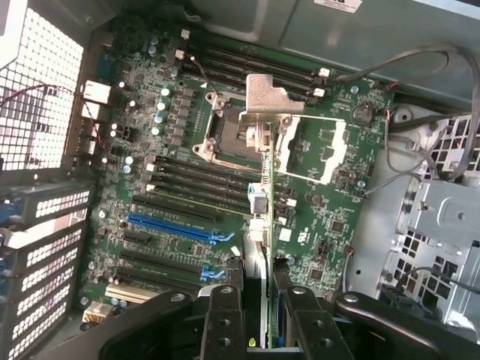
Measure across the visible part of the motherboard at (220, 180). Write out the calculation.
Physical span ≈ 28.3 cm
Edge pixels: (102, 155), (359, 211)
Apparent span = √((359 - 102)² + (211 - 155)²) = 263 px
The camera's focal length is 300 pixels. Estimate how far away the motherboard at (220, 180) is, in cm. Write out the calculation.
Distance from the camera = focal length · physical span / apparent span = 300 · 28.3 / 263 = 32.3 cm
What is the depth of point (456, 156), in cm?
29.4
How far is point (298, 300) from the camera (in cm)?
10.4
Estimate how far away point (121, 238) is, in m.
0.320
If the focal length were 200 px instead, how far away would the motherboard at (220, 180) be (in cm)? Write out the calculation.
Distance from the camera = focal length · physical span / apparent span = 200 · 28.3 / 263 = 21.5 cm
